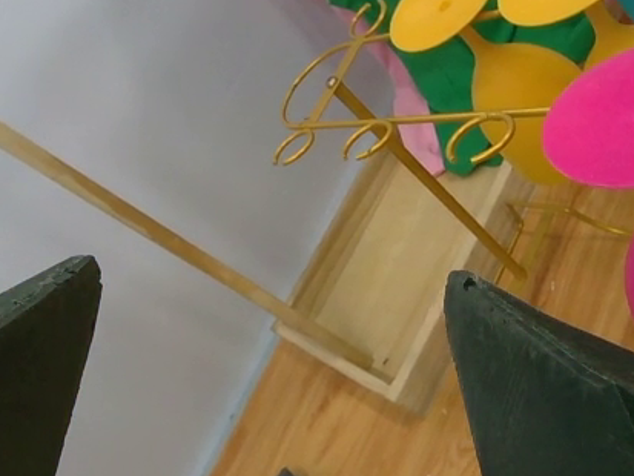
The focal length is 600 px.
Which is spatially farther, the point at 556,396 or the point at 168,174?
the point at 168,174

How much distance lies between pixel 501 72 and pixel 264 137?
482 mm

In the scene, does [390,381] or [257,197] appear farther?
[257,197]

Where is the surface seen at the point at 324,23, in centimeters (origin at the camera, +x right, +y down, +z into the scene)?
(1.1, -31.8, 87.7)

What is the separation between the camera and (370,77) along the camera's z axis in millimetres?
946

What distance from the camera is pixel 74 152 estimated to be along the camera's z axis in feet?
2.260

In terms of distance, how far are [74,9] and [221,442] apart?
600 millimetres

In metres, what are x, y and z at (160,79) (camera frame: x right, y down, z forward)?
(-0.199, -0.202, 0.740)

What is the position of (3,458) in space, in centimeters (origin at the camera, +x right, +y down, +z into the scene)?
(-5.3, 3.7, 9.9)

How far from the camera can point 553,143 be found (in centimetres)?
24.2

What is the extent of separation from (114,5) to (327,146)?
369mm

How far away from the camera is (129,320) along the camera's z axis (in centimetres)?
75.9

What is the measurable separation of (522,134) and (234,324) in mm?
540

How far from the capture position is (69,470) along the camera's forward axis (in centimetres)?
73.8

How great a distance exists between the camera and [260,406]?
816 millimetres

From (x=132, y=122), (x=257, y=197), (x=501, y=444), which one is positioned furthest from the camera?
(x=257, y=197)

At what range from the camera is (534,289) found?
0.625 m

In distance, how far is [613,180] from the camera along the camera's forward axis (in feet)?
0.719

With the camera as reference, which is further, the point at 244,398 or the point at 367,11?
the point at 244,398

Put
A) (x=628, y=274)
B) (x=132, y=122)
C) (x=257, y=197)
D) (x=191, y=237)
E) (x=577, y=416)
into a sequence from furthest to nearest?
(x=257, y=197) > (x=191, y=237) > (x=132, y=122) > (x=628, y=274) > (x=577, y=416)

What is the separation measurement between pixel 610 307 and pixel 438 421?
197mm

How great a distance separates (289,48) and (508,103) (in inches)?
19.88

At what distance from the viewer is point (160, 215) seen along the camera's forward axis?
0.765 m
